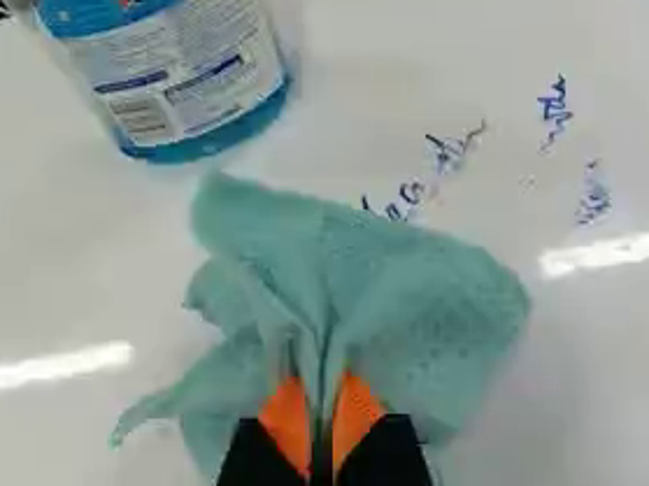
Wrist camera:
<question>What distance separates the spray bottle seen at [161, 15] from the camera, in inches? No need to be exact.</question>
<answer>10 inches.</answer>
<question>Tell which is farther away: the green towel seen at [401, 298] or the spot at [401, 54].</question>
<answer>The spot at [401, 54].</answer>
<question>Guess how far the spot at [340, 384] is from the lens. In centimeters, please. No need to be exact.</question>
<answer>15 centimeters.</answer>
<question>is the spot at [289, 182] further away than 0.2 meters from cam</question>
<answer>Yes.</answer>
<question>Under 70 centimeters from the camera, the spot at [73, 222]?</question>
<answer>Yes.</answer>
